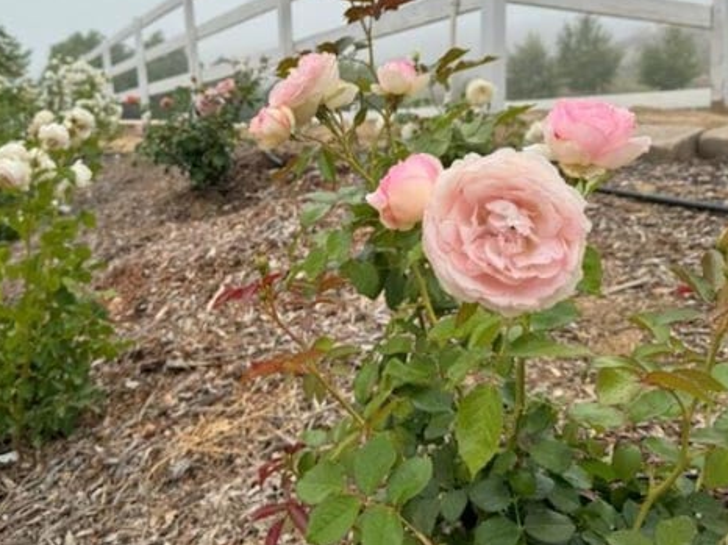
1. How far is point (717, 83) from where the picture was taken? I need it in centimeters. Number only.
477.9
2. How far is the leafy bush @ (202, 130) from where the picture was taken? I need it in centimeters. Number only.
390.6
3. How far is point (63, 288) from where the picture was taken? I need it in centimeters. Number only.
199.9
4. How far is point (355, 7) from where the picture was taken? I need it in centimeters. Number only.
138.0
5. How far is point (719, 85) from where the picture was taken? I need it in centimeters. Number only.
478.1
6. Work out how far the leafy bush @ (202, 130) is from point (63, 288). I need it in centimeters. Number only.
198.0
